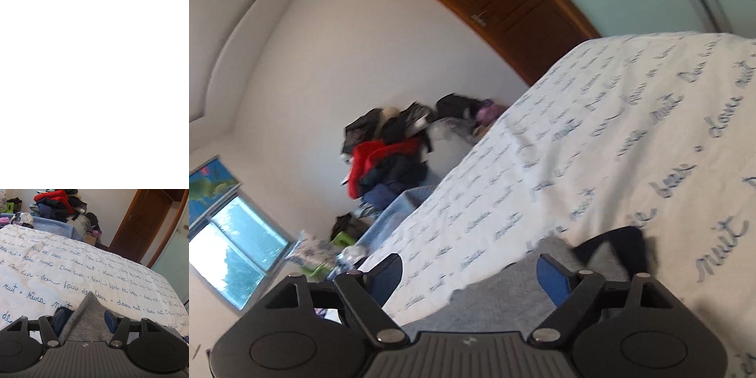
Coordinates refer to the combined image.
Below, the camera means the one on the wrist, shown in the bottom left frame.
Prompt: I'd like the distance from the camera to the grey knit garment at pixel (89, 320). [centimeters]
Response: 20.0 centimeters

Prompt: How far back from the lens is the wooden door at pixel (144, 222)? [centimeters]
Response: 199.3 centimeters

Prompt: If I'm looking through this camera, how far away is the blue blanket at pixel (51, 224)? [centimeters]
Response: 71.6 centimeters

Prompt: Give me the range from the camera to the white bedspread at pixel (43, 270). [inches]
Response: 10.7 inches

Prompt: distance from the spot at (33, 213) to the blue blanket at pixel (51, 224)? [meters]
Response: 0.956 meters

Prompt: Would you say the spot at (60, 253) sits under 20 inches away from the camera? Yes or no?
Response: yes

